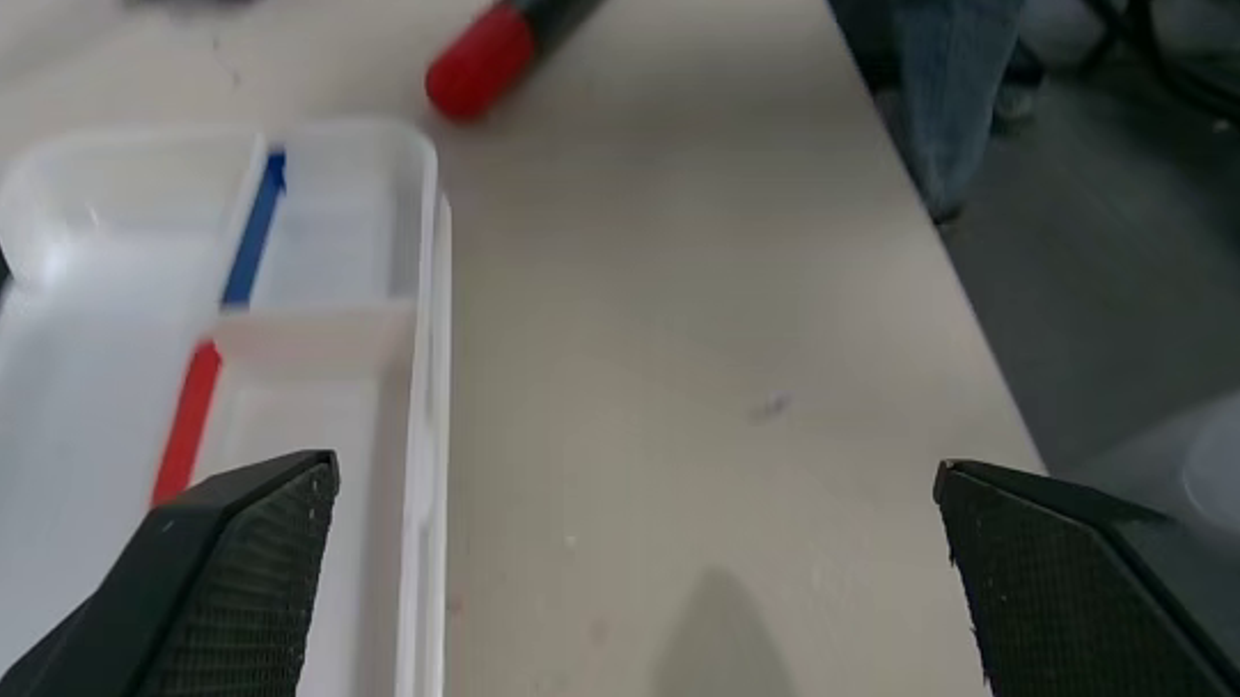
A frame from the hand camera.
Query: Camera distance of the bright red cap? Roughly is fine. Tell me briefly.
Result: Maybe 23 cm.
Query: Is the bright red cap's width under 3 cm? Yes or no?
Result: yes
